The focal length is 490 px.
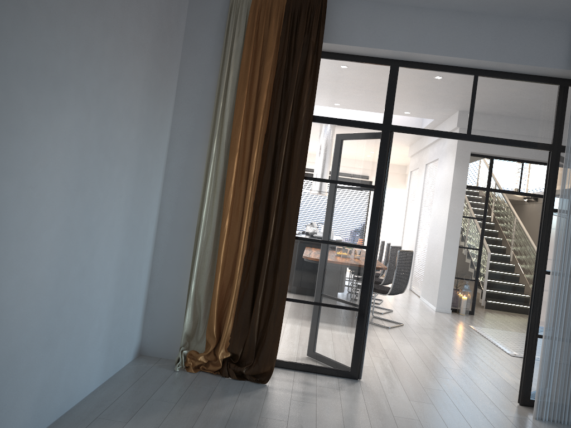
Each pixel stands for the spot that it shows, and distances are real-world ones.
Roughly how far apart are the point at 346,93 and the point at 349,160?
565 millimetres

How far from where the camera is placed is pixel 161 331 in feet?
13.1

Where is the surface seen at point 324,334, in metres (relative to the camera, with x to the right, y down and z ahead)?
(0.33, 1.12, 4.14)

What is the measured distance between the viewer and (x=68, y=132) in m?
2.46

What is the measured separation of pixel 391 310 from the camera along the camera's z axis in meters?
7.64

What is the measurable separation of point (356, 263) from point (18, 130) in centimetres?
282

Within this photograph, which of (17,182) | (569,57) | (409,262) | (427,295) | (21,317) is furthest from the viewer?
(427,295)

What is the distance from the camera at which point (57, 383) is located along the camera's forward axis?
106 inches

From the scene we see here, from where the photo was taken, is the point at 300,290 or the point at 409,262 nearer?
the point at 300,290

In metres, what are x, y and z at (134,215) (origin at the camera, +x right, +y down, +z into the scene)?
(-1.07, 0.11, 3.50)

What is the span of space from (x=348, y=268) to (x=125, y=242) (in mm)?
1815

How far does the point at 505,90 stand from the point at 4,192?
12.3 ft

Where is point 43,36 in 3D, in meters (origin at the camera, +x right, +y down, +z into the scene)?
(-1.05, -0.72, 2.15)

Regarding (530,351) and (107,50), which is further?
(530,351)

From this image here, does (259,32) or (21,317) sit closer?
(21,317)

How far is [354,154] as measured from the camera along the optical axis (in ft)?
13.7

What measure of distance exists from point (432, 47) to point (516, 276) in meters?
7.60

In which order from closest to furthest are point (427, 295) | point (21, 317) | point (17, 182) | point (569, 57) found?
point (17, 182), point (21, 317), point (569, 57), point (427, 295)

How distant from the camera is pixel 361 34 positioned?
398 centimetres

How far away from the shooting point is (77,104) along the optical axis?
2509 mm

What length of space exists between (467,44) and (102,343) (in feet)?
11.4

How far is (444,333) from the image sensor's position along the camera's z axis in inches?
255

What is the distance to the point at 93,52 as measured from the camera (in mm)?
2601
